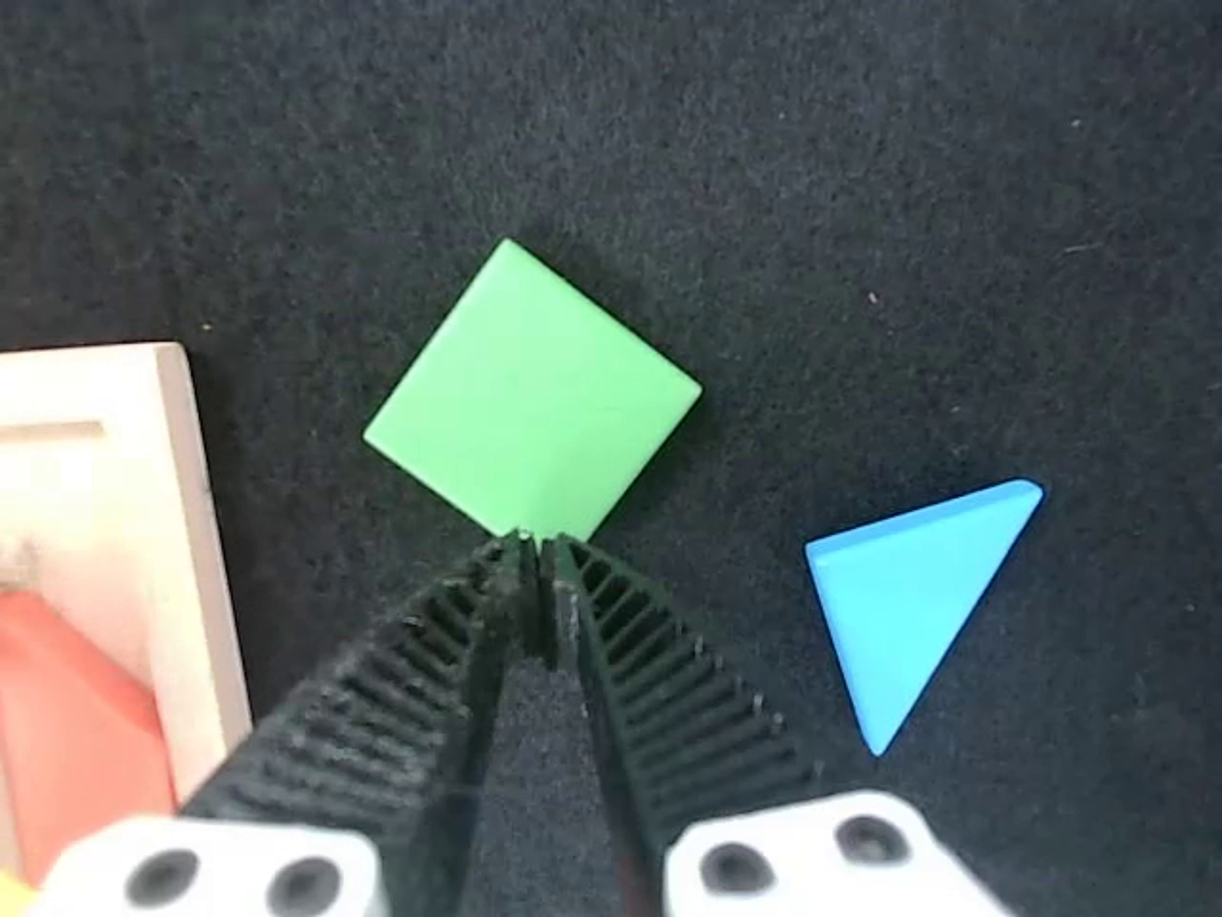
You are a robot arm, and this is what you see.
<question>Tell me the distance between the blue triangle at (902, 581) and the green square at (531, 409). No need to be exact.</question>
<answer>60 millimetres</answer>
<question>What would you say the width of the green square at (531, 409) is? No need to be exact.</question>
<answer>35 millimetres</answer>
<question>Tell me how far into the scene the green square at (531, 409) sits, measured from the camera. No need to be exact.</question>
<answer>123 millimetres</answer>
